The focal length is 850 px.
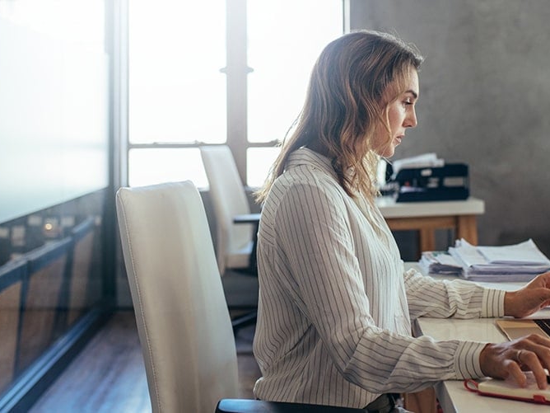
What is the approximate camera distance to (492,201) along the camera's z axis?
15.7 feet

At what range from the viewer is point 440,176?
12.4 ft

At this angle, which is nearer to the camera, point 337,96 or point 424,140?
point 337,96

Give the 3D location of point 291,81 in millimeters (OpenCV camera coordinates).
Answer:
(95, -737, 4980)

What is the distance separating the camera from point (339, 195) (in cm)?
130

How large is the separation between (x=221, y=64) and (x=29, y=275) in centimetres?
224

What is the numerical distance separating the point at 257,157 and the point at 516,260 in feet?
10.3

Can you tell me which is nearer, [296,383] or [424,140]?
[296,383]

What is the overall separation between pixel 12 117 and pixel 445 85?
2.69 metres

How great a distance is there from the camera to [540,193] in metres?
4.74

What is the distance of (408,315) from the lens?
1.51 m

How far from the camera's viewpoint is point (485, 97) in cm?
471

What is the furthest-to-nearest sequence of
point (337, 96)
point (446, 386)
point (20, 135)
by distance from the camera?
point (20, 135) → point (337, 96) → point (446, 386)

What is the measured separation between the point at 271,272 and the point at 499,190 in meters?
3.69

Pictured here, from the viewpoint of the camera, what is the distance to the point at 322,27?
16.2 ft

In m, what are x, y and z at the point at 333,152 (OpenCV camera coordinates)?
(0.10, -0.09, 1.38)

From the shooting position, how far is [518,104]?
4.70m

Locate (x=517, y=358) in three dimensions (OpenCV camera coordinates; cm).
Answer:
(31, 19, 107)

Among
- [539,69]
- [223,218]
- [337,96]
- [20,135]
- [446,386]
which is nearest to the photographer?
[446,386]

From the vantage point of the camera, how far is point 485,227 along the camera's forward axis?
4.78 meters

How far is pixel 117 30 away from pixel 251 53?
2.55 feet

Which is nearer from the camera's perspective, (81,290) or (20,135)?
(20,135)

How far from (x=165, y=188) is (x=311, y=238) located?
10.0 inches
